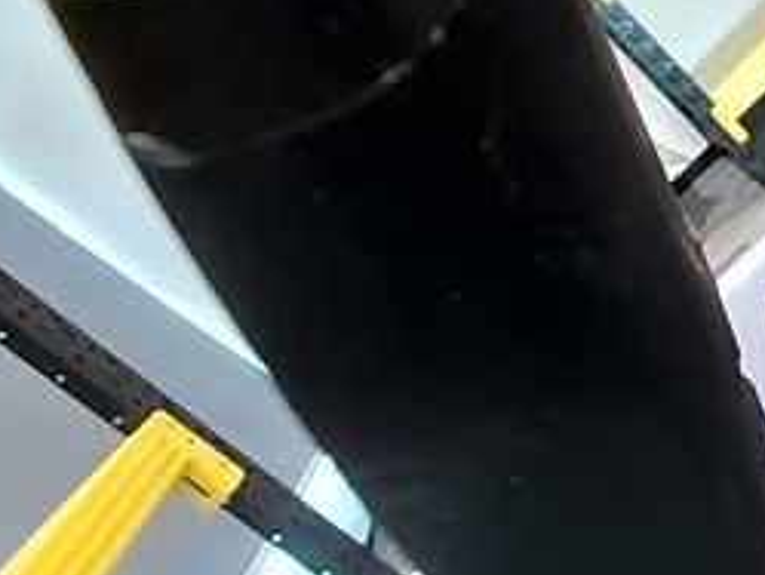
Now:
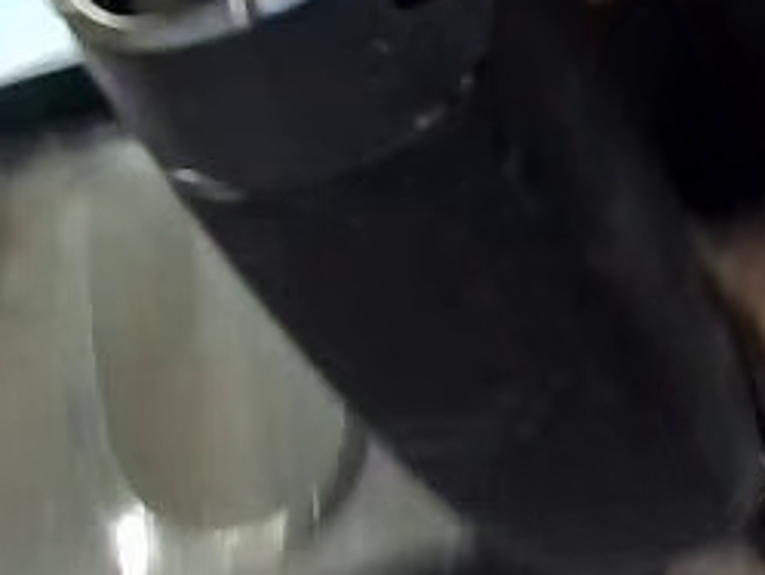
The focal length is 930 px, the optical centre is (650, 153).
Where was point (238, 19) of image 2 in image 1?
moved
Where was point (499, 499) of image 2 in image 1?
on the gripper
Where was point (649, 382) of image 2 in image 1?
on the gripper
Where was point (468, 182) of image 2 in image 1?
on the gripper
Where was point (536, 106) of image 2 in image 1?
on the gripper
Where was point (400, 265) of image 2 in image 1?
on the gripper
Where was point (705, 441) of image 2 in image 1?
on the gripper
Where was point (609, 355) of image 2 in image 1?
on the gripper
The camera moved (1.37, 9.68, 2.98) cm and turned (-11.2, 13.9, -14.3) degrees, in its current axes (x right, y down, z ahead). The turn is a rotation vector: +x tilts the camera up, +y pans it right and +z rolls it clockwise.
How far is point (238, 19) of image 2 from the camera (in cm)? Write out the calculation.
Match in image 1: it moved, so can't triangulate
Depth by eye ≈ 5.3 cm
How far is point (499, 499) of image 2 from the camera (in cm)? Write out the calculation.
Match in image 1: it moves with the camera, so can't triangulate
Depth by eye ≈ 7.4 cm
